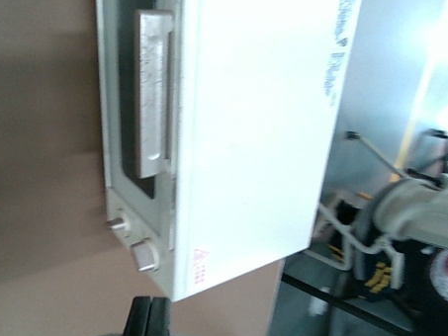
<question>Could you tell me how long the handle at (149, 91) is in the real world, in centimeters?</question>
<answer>around 13.5 centimeters</answer>
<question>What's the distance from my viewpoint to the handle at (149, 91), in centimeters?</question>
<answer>The camera is 30.1 centimeters from the handle at (149, 91).</answer>
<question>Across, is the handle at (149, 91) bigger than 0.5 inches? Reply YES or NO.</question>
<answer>YES.</answer>
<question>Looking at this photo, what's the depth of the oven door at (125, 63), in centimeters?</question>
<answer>Maybe 38.7 centimeters.</answer>
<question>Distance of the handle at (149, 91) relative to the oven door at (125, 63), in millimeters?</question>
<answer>They're about 104 millimeters apart.</answer>
